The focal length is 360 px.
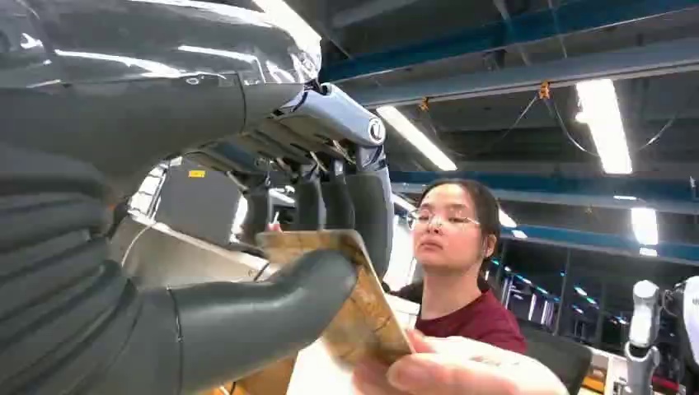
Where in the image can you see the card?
(363,317)

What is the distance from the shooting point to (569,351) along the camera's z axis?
2.473 ft
